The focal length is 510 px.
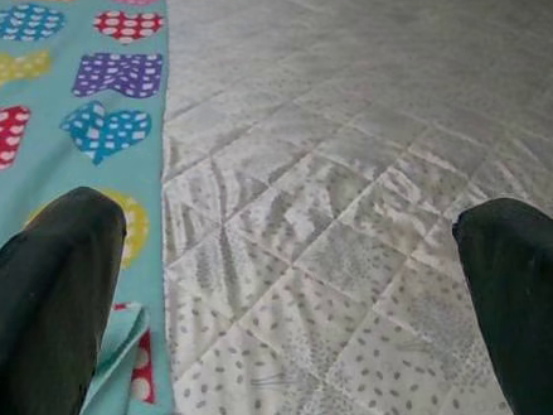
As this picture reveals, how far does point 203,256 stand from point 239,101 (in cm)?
32.1

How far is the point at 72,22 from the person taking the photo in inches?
34.82

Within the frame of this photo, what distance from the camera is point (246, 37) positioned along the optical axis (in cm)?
95.3

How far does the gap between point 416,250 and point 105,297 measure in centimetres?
55.4

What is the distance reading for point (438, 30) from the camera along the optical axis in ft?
3.638

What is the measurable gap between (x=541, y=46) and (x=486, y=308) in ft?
4.035

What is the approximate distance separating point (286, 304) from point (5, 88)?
0.521m

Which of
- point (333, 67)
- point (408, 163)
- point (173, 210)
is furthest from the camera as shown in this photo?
point (333, 67)

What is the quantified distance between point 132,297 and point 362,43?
727mm

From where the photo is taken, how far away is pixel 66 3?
93.4 centimetres

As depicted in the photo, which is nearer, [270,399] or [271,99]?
[270,399]

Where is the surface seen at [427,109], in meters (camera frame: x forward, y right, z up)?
(0.851, 0.252, 0.164)

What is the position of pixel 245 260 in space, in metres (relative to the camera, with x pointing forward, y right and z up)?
(0.560, -0.035, -0.058)

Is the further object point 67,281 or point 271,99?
point 271,99

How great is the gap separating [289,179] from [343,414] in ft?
1.020

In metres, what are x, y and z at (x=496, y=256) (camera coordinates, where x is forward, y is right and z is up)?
(0.090, 0.038, -0.009)

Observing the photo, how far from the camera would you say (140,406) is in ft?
1.350

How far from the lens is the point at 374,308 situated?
53.8cm

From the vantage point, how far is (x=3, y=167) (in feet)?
1.947

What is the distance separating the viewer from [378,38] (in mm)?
1030

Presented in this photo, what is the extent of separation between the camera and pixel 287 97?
81.6cm

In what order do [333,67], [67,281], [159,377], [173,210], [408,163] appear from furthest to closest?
[333,67] → [408,163] → [173,210] → [159,377] → [67,281]

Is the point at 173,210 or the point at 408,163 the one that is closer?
the point at 173,210
